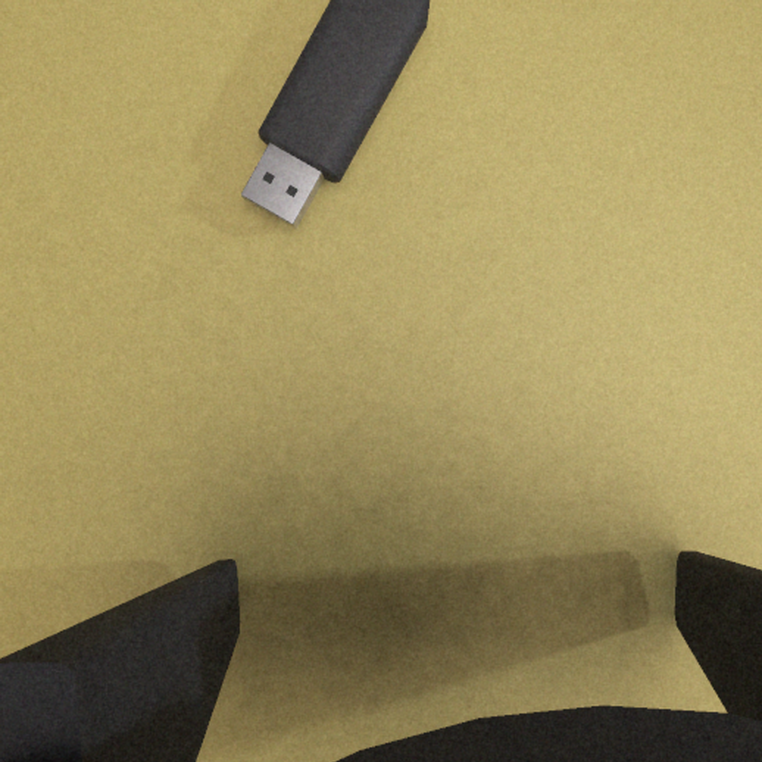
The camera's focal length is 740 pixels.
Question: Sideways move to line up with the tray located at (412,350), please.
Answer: 0.009 meters left

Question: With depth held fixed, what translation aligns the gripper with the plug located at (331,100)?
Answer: 0.025 meters left, then 0.096 meters up

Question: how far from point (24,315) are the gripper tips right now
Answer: 0.107 meters

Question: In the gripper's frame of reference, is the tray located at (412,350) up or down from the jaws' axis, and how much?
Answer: 0.048 meters up

